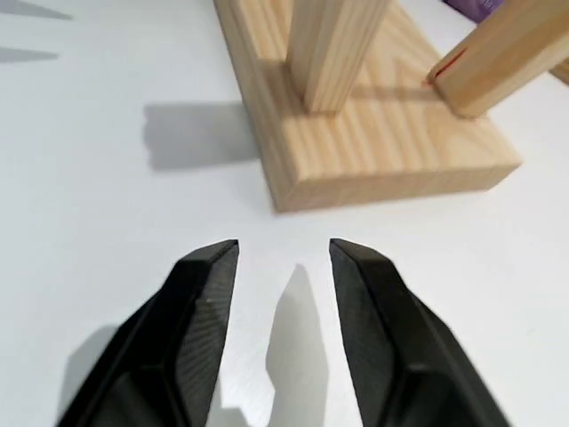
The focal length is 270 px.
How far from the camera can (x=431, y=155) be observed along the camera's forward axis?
14.9cm

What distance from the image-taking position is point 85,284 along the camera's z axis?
0.327ft

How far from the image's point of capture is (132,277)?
0.344 feet

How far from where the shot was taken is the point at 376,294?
2.46 inches

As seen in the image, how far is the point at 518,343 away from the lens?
0.433ft

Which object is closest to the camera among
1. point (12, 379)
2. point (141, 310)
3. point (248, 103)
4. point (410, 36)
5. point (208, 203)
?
point (141, 310)

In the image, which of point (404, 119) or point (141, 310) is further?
point (404, 119)

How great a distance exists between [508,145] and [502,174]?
0.020 meters

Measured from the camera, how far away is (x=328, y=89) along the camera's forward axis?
0.410ft

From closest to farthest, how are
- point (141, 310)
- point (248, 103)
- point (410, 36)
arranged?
point (141, 310) → point (248, 103) → point (410, 36)

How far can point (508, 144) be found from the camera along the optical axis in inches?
7.00

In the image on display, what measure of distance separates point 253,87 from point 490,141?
0.500ft

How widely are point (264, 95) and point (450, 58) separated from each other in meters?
0.127

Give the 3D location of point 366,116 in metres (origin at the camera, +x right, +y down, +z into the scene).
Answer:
(0.045, -0.061, 0.148)

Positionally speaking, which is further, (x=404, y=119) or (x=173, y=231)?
(x=404, y=119)

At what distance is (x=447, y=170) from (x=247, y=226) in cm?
11.5

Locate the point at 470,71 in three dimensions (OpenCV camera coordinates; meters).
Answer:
(0.112, -0.095, 0.162)

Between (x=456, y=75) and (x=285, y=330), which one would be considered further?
(x=456, y=75)

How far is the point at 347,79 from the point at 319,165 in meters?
0.041

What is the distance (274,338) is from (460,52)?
199 mm

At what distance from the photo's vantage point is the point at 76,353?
0.296 feet

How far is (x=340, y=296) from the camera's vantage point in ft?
0.289

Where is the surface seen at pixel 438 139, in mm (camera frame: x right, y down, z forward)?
(90, -52, 157)
